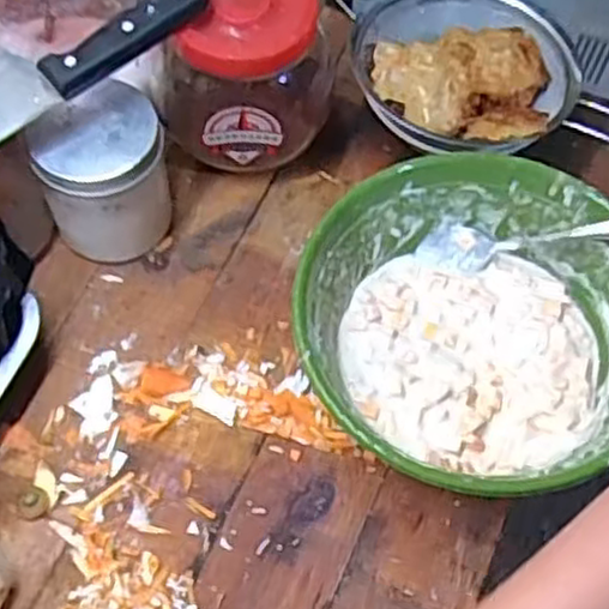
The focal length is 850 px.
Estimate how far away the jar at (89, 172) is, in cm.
60.8
